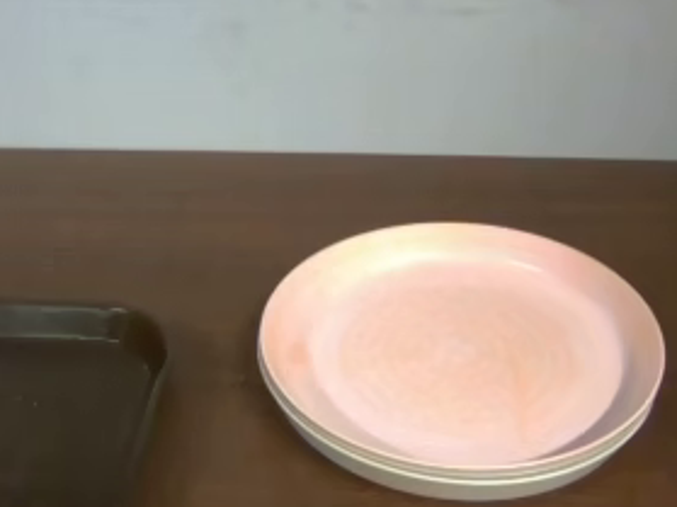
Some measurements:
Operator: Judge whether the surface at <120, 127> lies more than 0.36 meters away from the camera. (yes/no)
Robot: yes
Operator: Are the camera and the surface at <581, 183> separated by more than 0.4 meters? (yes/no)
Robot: yes
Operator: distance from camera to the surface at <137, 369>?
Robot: approx. 0.390 meters
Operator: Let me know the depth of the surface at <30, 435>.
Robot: approx. 0.350 meters
